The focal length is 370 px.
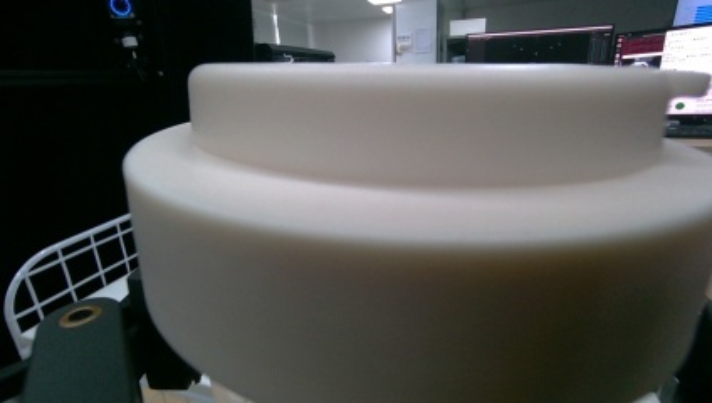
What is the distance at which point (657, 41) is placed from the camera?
153.2 cm

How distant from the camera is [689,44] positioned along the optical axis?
4.879 feet

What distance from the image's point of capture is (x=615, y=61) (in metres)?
1.612

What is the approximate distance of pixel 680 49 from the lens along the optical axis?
4.925 ft

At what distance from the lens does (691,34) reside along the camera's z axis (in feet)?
4.856

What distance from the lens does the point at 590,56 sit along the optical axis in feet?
5.257

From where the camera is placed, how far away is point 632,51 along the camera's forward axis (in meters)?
1.577
